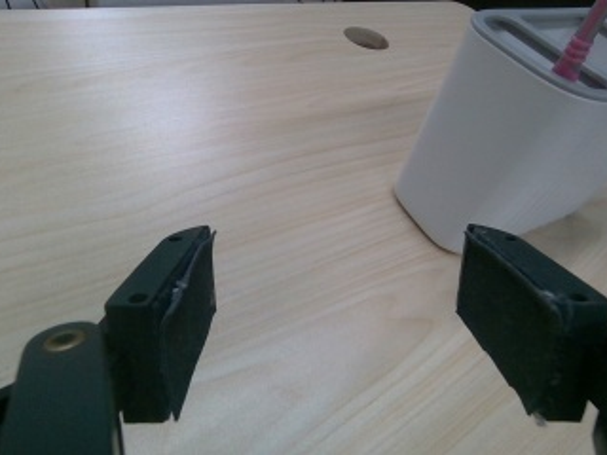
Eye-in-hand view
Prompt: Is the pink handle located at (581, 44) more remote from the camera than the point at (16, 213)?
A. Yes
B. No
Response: B.

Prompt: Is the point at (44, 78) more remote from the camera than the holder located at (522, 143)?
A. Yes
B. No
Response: A.

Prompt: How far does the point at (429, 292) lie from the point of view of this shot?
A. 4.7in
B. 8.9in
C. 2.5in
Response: B.

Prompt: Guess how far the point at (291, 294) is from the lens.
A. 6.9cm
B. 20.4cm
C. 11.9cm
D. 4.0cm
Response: B.

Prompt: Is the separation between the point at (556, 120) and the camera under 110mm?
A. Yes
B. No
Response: B.

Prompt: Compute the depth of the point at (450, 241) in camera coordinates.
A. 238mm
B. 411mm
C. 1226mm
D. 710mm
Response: A.

